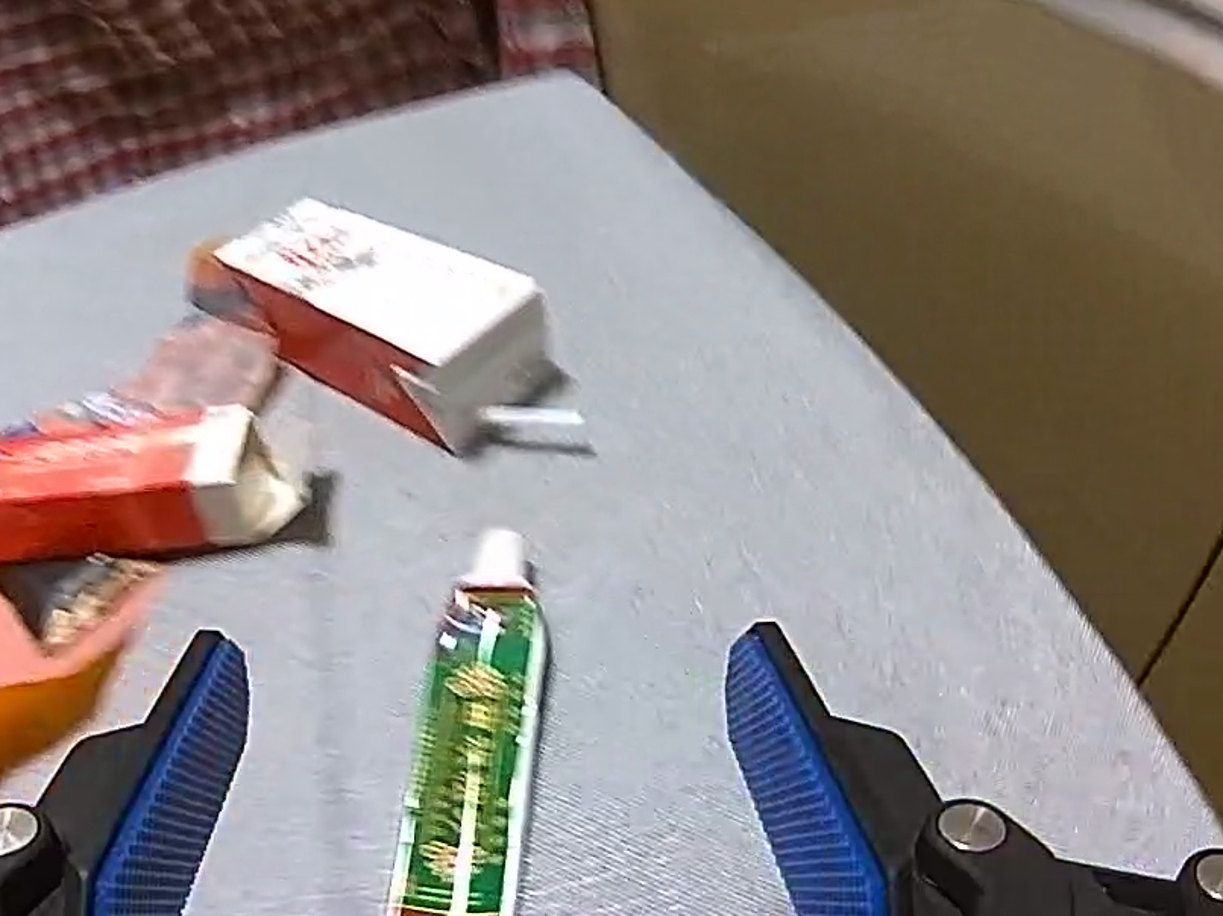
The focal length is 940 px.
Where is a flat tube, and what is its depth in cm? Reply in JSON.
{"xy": [469, 760], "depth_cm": 20.8}
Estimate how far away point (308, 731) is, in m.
0.227
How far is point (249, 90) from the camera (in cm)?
97.0
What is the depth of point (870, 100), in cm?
38.5
